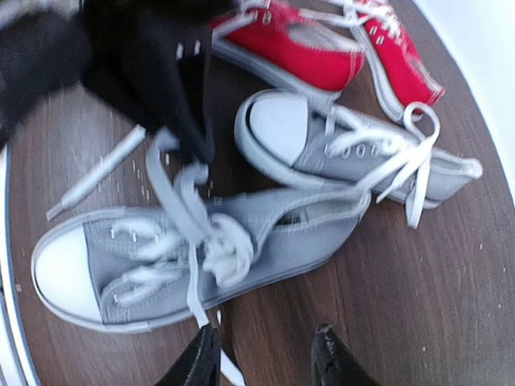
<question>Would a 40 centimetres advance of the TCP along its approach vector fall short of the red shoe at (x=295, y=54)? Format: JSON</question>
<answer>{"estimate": false}</answer>
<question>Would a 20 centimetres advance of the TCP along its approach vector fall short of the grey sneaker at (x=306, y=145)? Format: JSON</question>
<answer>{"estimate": false}</answer>
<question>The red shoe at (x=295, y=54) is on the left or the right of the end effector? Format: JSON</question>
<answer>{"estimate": "right"}</answer>
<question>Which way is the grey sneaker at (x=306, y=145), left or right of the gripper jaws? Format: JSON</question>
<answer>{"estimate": "right"}</answer>
